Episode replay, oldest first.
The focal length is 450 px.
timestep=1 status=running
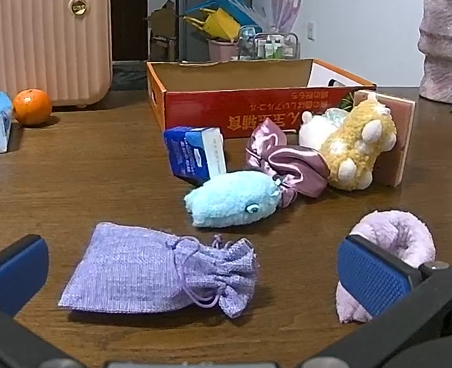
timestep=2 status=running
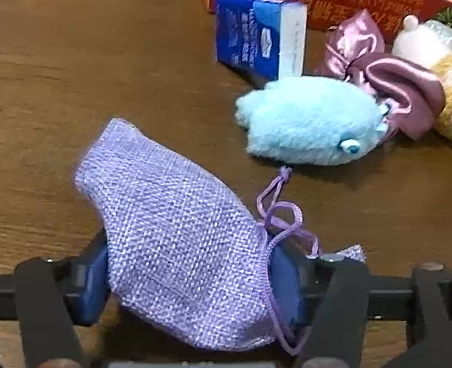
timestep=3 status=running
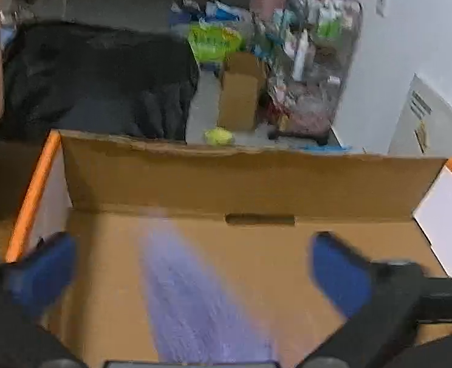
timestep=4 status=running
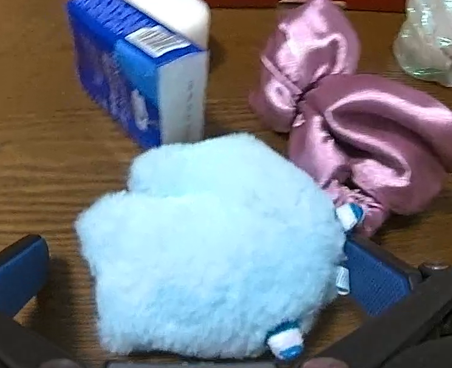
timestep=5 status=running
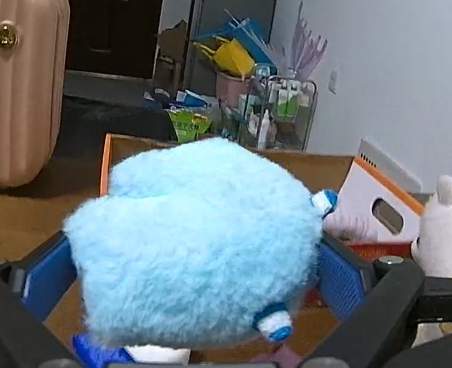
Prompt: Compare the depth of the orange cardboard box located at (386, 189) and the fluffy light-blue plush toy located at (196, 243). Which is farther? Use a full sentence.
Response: Out of the orange cardboard box located at (386, 189) and the fluffy light-blue plush toy located at (196, 243), the one further from the camera is the orange cardboard box.

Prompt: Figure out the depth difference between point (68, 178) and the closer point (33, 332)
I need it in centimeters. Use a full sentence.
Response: Subtracting the depth of point (33, 332) from that of point (68, 178) gives 47.6 centimetres.

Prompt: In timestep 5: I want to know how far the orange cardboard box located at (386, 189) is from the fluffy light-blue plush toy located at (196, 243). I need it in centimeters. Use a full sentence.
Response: Going straight from the orange cardboard box located at (386, 189) to the fluffy light-blue plush toy located at (196, 243) covers 44.9 centimetres.

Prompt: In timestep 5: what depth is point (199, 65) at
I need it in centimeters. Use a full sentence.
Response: The z-distance from the camera to point (199, 65) is 297.1 centimetres.

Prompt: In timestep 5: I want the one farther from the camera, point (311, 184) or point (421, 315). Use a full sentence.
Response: Looking at point (311, 184) and point (421, 315), the one further back is point (311, 184).

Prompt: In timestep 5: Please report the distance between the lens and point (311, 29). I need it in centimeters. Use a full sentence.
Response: Point (311, 29) has a depth from the camera of 225.0 centimetres.

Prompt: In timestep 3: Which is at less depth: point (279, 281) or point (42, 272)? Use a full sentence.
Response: Depth-wise, of point (279, 281) and point (42, 272), the nearer is point (42, 272).

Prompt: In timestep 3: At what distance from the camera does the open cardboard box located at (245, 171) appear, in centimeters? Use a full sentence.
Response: The camera sees the open cardboard box located at (245, 171) at a depth of 34.2 centimetres.

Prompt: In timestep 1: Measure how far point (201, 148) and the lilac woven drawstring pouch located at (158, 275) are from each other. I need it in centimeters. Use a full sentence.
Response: As the crow flies, point (201, 148) to the lilac woven drawstring pouch located at (158, 275) is 19.2 centimetres.

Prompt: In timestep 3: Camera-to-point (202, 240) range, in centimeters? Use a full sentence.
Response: Seen from the camera, point (202, 240) lies at a depth of 34.5 centimetres.

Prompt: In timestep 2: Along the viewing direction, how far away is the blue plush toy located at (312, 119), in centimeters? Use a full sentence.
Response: The picture puts the blue plush toy located at (312, 119) at a depth of 24.3 centimetres.

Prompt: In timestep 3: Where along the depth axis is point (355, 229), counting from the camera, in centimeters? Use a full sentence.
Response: Relative to the camera, point (355, 229) sits at a depth of 38.5 centimetres.

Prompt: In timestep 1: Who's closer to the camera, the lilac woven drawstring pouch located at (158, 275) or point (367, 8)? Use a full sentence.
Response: Of the lilac woven drawstring pouch located at (158, 275) and point (367, 8), the camera is closer to the lilac woven drawstring pouch located at (158, 275).

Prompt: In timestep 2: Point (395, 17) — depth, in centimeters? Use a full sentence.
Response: The distance between the lens and point (395, 17) is 45.7 centimetres.

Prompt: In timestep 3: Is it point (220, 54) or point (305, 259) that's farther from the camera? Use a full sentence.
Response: Ranking point (220, 54) and point (305, 259) by depth, the farther comes out as point (220, 54).

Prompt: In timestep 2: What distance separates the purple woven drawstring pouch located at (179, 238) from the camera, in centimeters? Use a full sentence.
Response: The distance from the camera to the purple woven drawstring pouch located at (179, 238) is 13.8 centimetres.

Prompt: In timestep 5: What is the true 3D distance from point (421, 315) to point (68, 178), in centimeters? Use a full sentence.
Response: The distance separating point (421, 315) and point (68, 178) is roughly 51.4 centimetres.

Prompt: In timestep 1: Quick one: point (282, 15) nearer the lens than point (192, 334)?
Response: No

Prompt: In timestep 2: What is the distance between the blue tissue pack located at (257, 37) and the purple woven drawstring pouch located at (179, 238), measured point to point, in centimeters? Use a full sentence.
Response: The distance of the blue tissue pack located at (257, 37) from the purple woven drawstring pouch located at (179, 238) is about 19.9 centimetres.

